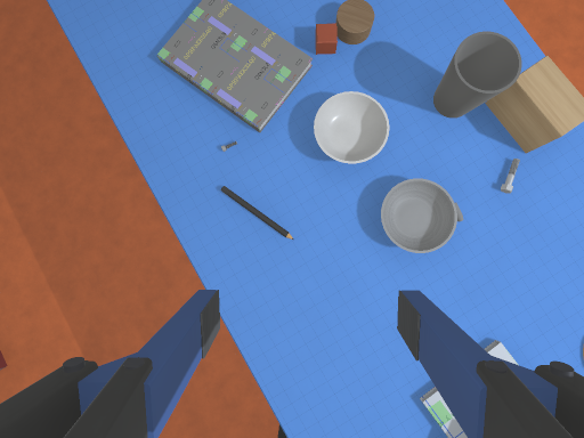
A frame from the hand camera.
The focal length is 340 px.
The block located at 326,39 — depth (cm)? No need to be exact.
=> About 45 cm
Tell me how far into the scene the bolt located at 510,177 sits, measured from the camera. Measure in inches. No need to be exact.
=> About 17 in
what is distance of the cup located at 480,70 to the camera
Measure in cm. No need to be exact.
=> About 42 cm
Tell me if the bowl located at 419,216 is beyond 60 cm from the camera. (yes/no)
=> No
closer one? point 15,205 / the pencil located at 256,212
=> The pencil located at 256,212
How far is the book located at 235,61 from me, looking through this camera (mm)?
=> About 460 mm
